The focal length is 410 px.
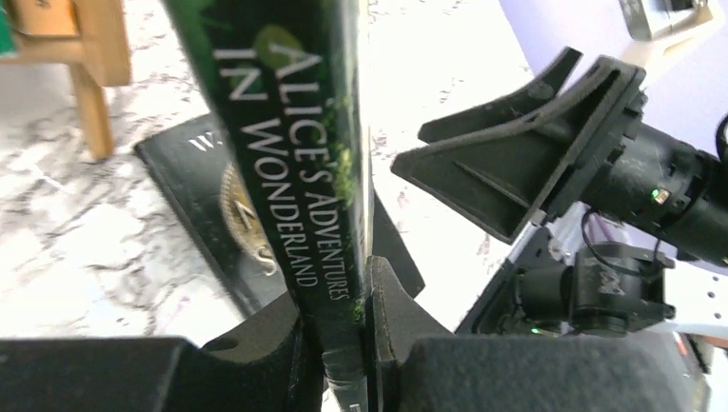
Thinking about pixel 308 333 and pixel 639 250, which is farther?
pixel 639 250

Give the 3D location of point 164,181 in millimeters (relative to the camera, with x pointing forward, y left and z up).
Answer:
(267, 129, 16)

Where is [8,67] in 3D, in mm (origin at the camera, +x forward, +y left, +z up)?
(244, 209, 81)

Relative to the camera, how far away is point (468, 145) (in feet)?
0.736

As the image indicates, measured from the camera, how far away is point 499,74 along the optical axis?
0.544 metres

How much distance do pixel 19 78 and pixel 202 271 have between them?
157 millimetres

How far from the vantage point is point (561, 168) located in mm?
198

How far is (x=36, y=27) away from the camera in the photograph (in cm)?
16.7

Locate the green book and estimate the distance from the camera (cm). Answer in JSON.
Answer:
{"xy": [286, 123], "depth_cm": 4.7}

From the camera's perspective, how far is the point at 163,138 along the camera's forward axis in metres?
0.271

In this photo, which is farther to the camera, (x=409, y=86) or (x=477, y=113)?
(x=409, y=86)

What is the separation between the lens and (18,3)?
0.160 metres

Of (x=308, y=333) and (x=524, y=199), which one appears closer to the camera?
(x=308, y=333)

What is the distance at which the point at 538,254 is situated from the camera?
0.517m

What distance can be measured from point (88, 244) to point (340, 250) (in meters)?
0.245

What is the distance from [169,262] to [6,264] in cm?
8.3

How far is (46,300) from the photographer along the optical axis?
0.770ft

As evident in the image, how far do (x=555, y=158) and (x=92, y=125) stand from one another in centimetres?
25.2
